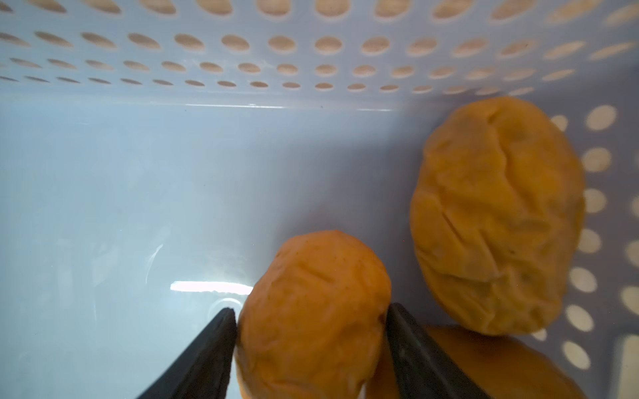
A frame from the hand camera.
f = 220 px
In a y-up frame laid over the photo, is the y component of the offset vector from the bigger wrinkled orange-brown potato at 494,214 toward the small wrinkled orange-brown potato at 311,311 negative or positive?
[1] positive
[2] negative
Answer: 2
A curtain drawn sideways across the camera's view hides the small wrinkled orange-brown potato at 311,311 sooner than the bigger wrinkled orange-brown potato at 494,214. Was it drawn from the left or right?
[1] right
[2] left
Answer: 2
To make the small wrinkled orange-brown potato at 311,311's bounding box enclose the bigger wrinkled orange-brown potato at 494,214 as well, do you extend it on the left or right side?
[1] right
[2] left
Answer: 1
